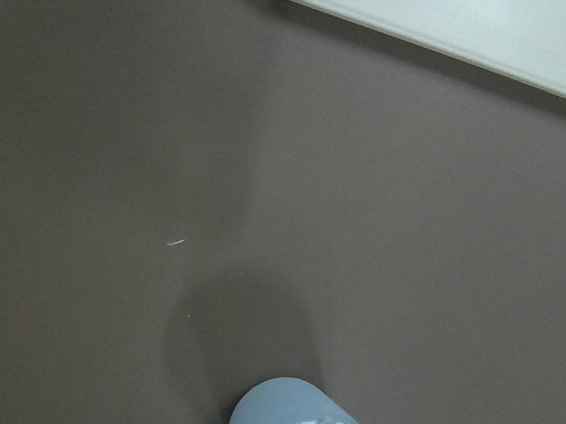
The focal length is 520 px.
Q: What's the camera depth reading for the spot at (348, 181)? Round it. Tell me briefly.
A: Approximately 28 centimetres.
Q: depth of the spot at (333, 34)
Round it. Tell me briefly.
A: Roughly 28 centimetres from the viewpoint.
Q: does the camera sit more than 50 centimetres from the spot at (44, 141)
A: No.
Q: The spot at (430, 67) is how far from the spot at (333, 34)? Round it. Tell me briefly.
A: About 6 centimetres apart.
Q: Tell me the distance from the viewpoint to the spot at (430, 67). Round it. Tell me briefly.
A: About 29 centimetres from the camera.
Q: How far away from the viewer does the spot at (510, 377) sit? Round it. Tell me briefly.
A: Approximately 30 centimetres.
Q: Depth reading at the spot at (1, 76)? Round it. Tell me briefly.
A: Close to 26 centimetres.
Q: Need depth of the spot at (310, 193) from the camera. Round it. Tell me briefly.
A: Roughly 28 centimetres.
